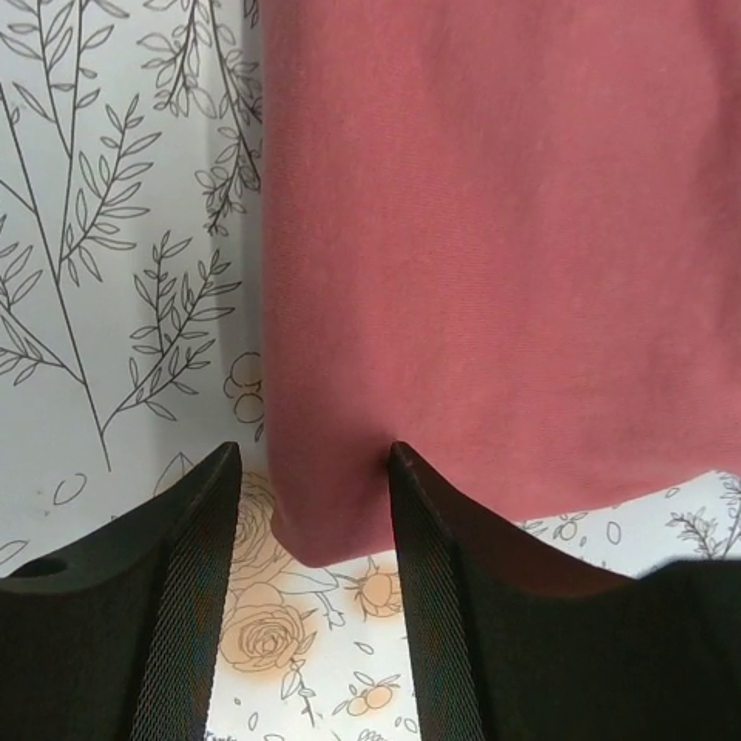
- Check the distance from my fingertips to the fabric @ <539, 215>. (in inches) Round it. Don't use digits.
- Three inches.
